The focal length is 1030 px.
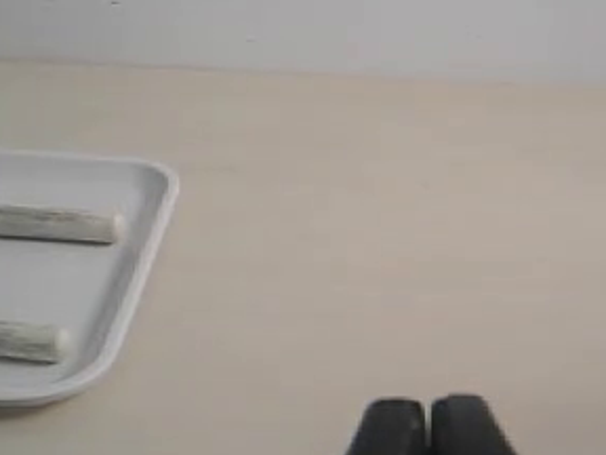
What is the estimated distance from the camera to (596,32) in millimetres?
689

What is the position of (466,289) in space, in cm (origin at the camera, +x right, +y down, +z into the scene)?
(7.7, 2.9, 48.4)

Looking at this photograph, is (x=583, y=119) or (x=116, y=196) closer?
(x=116, y=196)

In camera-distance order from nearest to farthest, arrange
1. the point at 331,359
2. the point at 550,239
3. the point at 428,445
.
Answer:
the point at 428,445 < the point at 331,359 < the point at 550,239

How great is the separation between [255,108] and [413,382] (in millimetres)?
276

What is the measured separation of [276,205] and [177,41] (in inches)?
8.19

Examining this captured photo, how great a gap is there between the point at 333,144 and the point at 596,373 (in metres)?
0.237

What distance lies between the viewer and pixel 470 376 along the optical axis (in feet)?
1.408

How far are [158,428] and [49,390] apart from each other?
4.6 centimetres

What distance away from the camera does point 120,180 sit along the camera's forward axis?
22.13 inches

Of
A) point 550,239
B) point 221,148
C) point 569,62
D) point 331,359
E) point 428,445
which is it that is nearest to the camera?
point 428,445

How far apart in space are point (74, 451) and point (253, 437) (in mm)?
64

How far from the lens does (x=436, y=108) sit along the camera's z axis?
0.662 m

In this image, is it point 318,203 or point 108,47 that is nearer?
point 318,203

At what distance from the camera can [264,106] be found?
0.653 metres

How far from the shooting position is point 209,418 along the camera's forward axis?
0.407 metres

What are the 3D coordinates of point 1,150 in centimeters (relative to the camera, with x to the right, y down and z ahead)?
(-16.1, -4.2, 57.9)

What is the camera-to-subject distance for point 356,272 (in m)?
0.494

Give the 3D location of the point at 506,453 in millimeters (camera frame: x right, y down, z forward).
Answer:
(20, 22, 99)

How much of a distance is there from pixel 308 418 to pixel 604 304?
0.159 metres

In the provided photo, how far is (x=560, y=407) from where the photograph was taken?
1.356 feet

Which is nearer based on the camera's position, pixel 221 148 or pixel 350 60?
pixel 221 148

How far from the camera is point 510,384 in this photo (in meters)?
0.425
